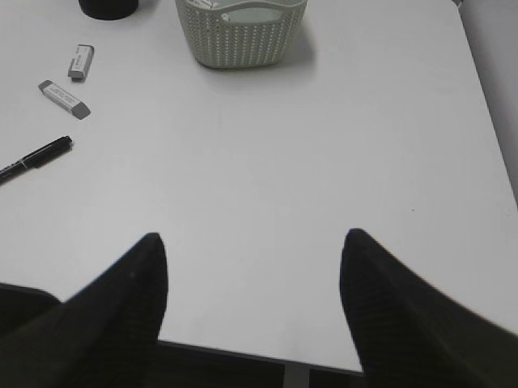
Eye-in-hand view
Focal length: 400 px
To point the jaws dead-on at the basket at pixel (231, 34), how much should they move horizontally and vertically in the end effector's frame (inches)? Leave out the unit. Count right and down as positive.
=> (-0.8, -1.5)
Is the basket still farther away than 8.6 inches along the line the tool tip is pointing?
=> Yes.
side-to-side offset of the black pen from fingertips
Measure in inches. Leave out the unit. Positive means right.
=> -7.5
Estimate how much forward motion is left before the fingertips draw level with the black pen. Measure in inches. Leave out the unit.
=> 11.1
